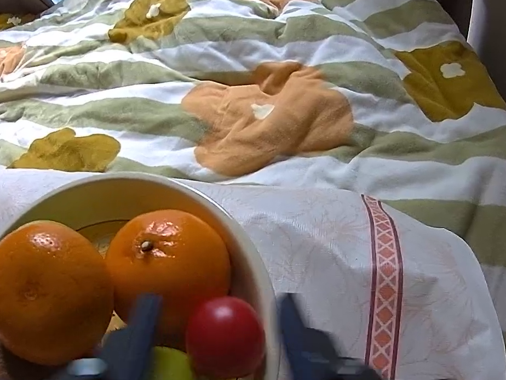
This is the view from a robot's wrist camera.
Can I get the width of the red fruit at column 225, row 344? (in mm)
30 millimeters
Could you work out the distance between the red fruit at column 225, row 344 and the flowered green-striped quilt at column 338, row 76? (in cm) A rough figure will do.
50 centimeters
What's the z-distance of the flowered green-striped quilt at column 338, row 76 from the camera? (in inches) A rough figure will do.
19 inches
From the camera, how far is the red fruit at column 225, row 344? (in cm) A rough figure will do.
12 centimeters
